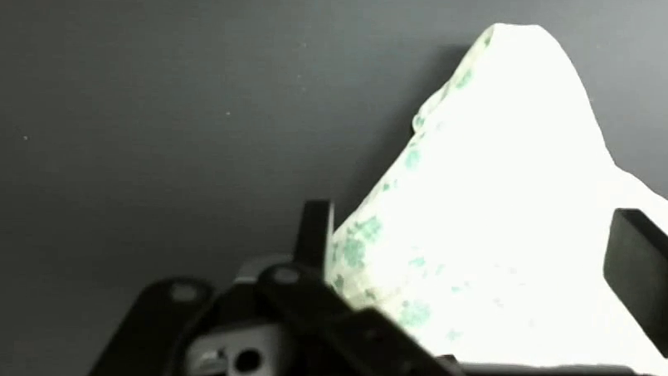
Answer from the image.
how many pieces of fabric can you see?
one

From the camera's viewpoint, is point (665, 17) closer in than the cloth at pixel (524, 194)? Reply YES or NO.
NO

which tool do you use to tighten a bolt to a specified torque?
a torque wrench

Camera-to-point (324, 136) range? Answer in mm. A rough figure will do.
291 millimetres

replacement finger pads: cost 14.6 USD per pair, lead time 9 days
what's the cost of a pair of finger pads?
14.6 USD

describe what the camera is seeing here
A white cloth with green patterning lies on a dark grey surface, overexposed in the middle, with black gripper parts at the bottom and right edges.

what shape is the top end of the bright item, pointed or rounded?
rounded

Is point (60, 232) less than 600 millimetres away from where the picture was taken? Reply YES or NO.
YES

